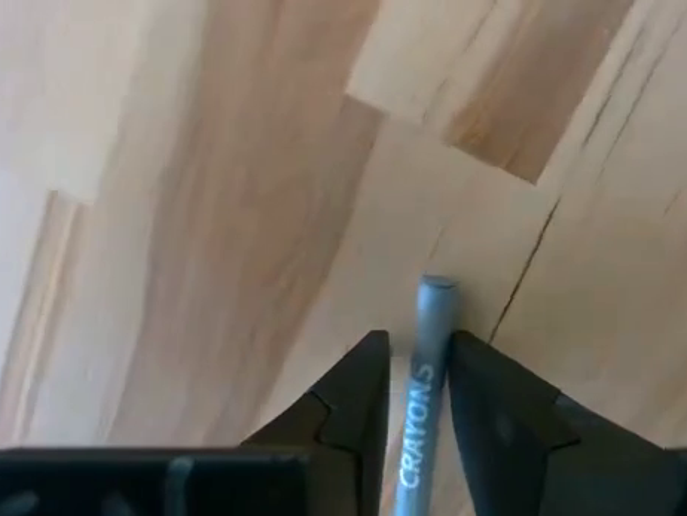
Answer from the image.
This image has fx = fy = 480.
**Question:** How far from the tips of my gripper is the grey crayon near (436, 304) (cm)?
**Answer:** 1.4 cm

